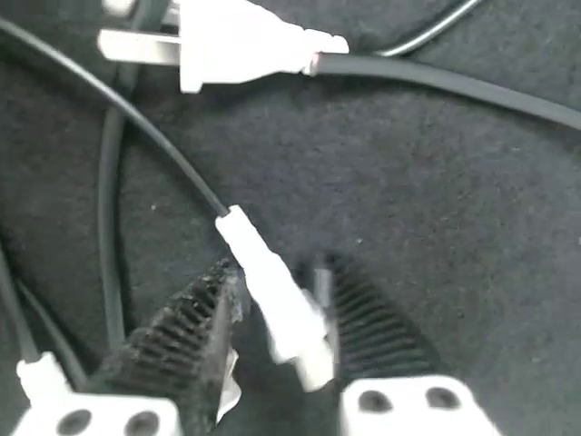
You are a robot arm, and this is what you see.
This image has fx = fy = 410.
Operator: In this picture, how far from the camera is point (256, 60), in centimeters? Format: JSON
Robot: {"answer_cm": 9.2}
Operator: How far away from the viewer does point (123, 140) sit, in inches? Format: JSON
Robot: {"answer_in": 4.2}
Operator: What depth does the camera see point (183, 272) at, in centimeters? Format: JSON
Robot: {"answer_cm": 11.9}
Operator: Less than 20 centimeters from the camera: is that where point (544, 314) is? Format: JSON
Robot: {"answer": true}
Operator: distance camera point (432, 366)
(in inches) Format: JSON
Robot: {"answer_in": 3.4}
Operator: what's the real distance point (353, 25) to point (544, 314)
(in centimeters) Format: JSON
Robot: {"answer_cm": 11.2}
